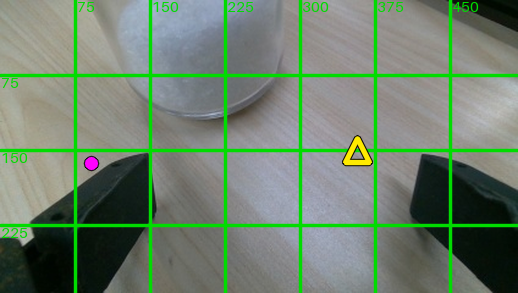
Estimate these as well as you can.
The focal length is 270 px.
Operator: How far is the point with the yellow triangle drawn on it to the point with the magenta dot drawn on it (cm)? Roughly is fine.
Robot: 13
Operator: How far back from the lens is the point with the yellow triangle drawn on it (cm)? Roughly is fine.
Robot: 13
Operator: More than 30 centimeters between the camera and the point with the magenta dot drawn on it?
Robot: no
